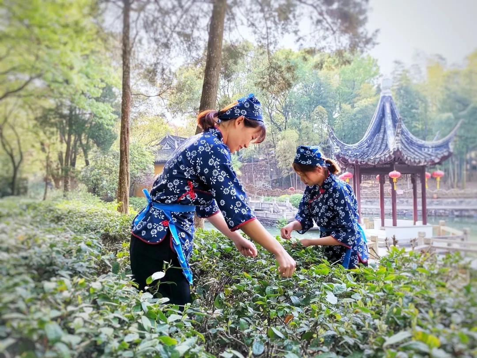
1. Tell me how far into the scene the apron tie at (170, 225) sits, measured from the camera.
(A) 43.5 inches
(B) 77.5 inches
(B)
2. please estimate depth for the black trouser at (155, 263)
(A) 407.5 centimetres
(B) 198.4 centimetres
(B)
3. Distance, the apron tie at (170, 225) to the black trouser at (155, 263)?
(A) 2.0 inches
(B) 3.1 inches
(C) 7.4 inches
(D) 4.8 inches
(C)
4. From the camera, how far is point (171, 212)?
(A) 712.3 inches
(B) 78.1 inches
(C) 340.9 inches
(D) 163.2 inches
(B)
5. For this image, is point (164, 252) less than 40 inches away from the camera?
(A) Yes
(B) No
(B)
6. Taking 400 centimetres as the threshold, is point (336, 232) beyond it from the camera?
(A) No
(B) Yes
(A)
